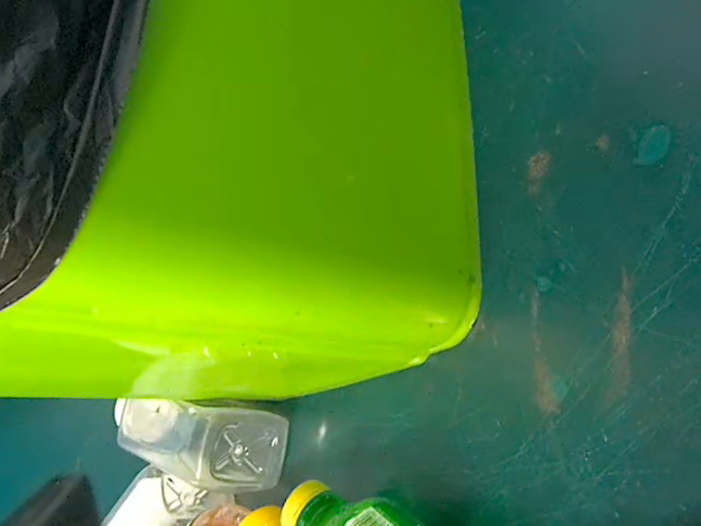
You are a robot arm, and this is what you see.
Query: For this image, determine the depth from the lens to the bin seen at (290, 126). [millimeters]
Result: 342 mm
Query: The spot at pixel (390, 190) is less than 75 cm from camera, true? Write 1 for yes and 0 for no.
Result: 1
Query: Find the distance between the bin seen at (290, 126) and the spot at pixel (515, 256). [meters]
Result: 0.139 m
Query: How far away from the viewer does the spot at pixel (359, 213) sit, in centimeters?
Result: 36.2 cm
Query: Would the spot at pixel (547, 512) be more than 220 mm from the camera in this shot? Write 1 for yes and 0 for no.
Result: 1
